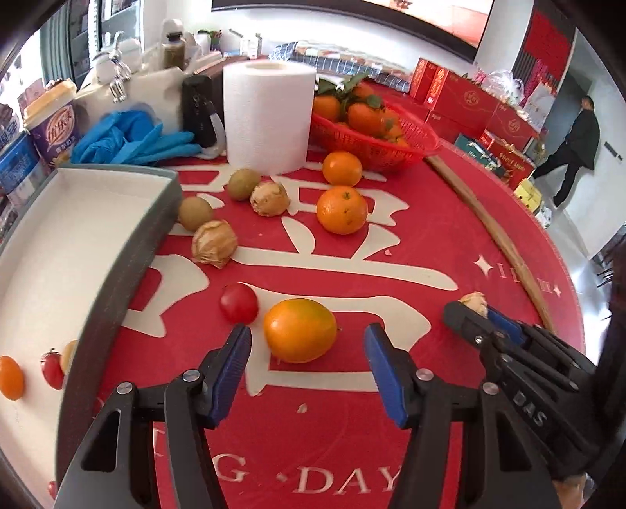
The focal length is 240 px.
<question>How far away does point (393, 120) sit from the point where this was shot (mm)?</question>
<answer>~243 mm</answer>
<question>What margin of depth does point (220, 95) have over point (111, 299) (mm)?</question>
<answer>~84 mm</answer>
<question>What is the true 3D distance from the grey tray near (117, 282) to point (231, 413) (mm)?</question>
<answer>~98 mm</answer>
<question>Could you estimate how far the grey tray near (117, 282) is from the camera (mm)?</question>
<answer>~107 mm</answer>
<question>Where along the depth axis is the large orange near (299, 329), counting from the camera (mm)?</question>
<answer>~109 mm</answer>
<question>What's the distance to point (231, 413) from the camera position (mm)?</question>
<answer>~107 mm</answer>
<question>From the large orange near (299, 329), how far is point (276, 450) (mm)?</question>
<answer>~70 mm</answer>
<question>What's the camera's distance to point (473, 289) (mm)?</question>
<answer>~175 mm</answer>
